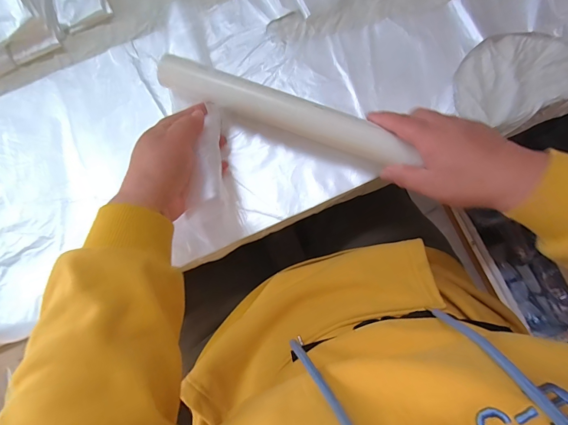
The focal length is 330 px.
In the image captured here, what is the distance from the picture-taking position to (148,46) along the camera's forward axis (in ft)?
1.416

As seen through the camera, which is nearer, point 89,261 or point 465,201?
point 89,261

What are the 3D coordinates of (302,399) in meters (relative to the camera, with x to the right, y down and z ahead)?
(0.012, 0.123, 0.218)

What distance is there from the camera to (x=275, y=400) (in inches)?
8.96

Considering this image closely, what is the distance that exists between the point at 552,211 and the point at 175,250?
35.9cm

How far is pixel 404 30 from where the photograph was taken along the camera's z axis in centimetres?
42.6

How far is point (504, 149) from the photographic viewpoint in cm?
29.8

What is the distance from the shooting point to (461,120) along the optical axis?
32.2 centimetres

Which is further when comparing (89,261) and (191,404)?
(191,404)

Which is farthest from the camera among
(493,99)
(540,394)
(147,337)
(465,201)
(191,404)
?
(493,99)

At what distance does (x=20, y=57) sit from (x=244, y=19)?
0.960ft

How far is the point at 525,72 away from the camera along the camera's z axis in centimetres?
40.7

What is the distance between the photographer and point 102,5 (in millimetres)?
438

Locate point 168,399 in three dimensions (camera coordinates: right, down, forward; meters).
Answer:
(-0.094, 0.152, 0.271)

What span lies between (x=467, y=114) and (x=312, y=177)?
0.198 meters

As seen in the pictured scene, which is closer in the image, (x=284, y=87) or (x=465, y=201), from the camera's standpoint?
(x=465, y=201)

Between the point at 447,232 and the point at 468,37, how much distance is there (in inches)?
19.03

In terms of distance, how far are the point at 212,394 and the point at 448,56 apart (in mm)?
479

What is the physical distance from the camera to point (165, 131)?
1.042 ft

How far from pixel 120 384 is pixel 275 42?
408 mm

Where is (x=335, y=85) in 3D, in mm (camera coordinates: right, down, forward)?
(63, -157, 412)

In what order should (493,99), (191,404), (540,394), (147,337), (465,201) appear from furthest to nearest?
1. (493,99)
2. (191,404)
3. (465,201)
4. (147,337)
5. (540,394)

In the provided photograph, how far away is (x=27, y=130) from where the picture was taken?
0.418 metres
